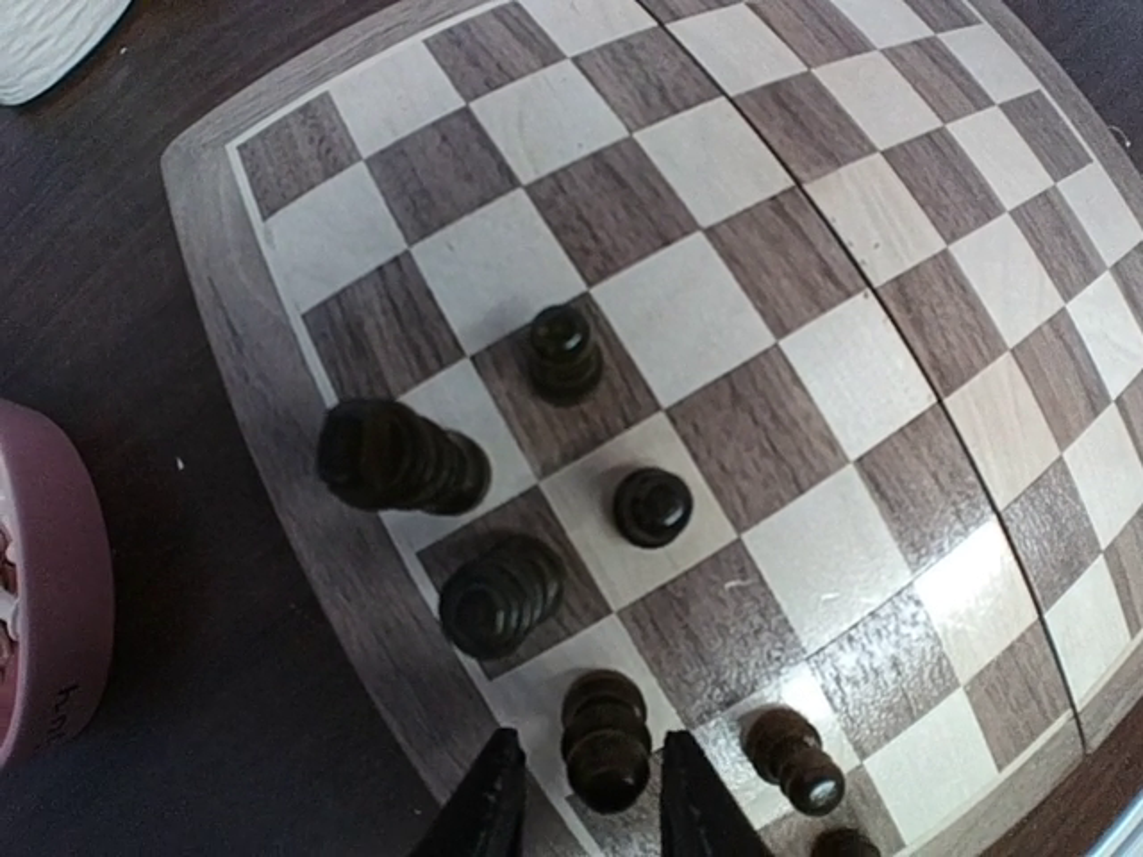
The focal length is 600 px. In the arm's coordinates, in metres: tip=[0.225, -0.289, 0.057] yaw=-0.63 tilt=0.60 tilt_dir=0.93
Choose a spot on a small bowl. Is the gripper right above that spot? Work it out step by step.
Small bowl: pixel (81, 602)
Going straight down, the gripper lands at: (594, 757)
Gap right in the picture ≈ -0.144 m
Gap up in the picture ≈ 0.014 m
Picture right, in the arm's axes = (cos(yaw), sin(yaw)) = (cos(-0.63), sin(-0.63)) = (0.808, -0.589)
Picture up, in the arm's axes = (-sin(yaw), cos(yaw)) = (0.589, 0.808)
Move = gap right × picture right + gap up × picture up = -0.144 × (0.808, -0.589) + 0.014 × (0.589, 0.808) = (-0.108, 0.096) m
Target = tip + move = (0.225, -0.289) + (-0.108, 0.096) = (0.117, -0.193) m
Length of the move = √((-0.108)² + 0.096²) = 0.144 m
Lined up (within 0.02 m)? 0.144 ≥ 0.02, so no
